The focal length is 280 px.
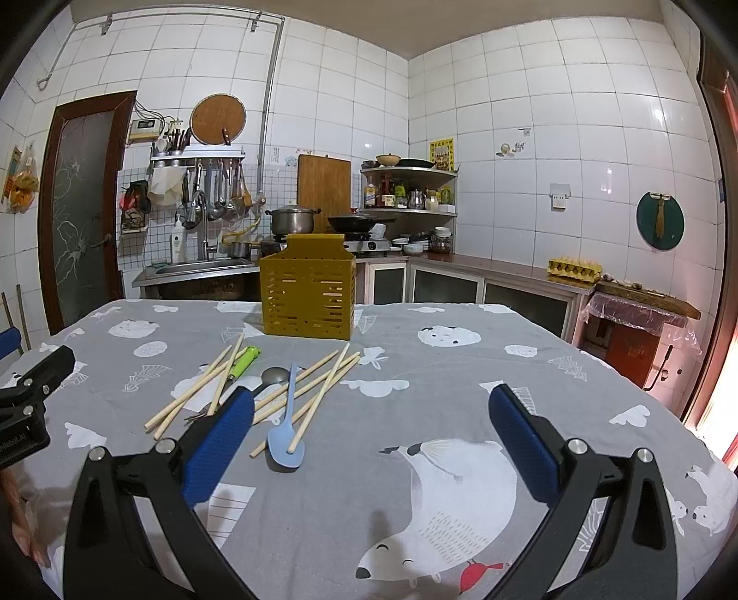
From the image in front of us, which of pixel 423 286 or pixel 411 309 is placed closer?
pixel 411 309

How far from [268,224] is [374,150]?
1.100 meters

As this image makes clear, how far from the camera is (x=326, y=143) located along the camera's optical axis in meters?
1.844

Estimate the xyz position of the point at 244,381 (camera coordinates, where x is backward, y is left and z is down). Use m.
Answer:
(-0.313, 0.152, 0.095)

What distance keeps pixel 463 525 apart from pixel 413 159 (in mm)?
2203

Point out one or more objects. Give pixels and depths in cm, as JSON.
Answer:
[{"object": "light blue spoon", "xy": [287, 439], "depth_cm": 22.2}, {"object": "green-handled fork", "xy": [245, 363], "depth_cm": 34.8}, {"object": "metal spoon", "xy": [276, 374], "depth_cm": 33.3}, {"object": "yellow slotted utensil holder", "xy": [308, 298], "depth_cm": 45.0}]

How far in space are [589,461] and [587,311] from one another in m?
1.321

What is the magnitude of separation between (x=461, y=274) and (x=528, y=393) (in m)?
1.247

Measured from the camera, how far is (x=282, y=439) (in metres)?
0.218

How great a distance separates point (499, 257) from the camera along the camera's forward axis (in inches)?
73.46

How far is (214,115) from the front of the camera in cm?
128.6

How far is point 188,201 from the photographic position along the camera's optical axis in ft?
4.398

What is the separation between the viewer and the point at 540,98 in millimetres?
1298

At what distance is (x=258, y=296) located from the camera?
1301mm

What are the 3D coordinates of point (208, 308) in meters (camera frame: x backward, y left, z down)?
(-0.562, 0.360, 0.011)

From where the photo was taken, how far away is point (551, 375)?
1.095 ft

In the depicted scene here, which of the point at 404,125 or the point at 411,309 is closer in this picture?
the point at 411,309

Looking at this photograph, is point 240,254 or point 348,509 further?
point 240,254
